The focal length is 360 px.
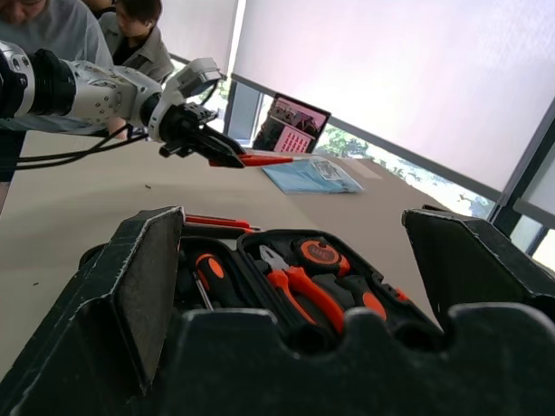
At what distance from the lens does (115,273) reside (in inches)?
2.40

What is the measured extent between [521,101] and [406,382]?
0.982 metres

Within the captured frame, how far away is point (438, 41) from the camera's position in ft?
3.118

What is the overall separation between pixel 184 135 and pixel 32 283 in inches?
8.63

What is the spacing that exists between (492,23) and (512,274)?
40.30 inches

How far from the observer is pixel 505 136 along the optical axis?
0.847 meters

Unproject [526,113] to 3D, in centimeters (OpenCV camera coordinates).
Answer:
(56.5, -21.5, 81.4)

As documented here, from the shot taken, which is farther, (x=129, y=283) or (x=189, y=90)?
(x=189, y=90)

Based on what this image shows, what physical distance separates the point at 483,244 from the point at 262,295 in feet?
0.870

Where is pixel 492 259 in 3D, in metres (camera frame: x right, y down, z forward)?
(0.039, 0.009, 0.066)

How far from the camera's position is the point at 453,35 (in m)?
0.921

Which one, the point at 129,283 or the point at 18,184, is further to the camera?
the point at 18,184

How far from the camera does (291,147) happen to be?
114.5 centimetres

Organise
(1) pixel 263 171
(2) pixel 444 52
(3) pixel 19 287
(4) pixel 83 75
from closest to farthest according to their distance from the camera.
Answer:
(3) pixel 19 287 → (4) pixel 83 75 → (1) pixel 263 171 → (2) pixel 444 52

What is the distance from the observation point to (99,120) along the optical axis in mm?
402

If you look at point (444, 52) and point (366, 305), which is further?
point (444, 52)

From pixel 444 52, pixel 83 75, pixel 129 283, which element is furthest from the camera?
pixel 444 52

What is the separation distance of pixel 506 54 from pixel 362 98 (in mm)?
397

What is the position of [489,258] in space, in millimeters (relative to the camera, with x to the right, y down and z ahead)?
(39, 9, 66)

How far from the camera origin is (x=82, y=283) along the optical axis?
0.198 ft

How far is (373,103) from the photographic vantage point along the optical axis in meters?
1.100

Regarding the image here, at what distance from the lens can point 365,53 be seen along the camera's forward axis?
1.126 metres

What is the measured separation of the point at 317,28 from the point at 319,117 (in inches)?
17.82
